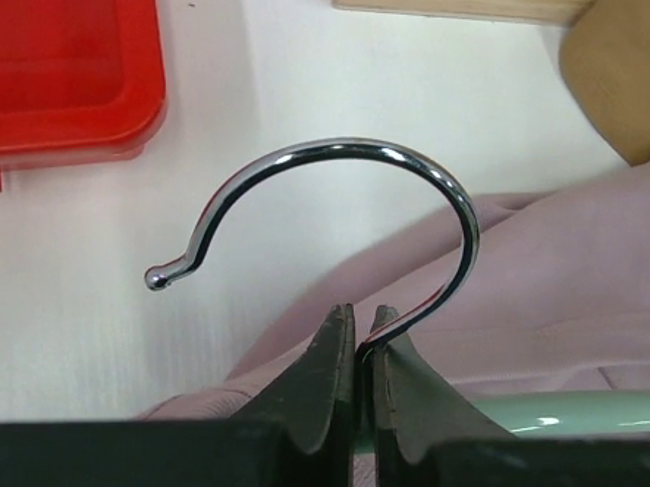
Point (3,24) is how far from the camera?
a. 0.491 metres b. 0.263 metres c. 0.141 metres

b. 0.263 metres

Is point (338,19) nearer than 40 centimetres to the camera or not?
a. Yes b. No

a. Yes

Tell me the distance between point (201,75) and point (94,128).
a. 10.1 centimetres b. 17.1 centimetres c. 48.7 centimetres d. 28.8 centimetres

a. 10.1 centimetres

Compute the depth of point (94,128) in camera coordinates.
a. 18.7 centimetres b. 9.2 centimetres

a. 18.7 centimetres

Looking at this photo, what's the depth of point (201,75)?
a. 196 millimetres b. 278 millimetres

b. 278 millimetres

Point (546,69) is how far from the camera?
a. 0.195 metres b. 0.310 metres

b. 0.310 metres

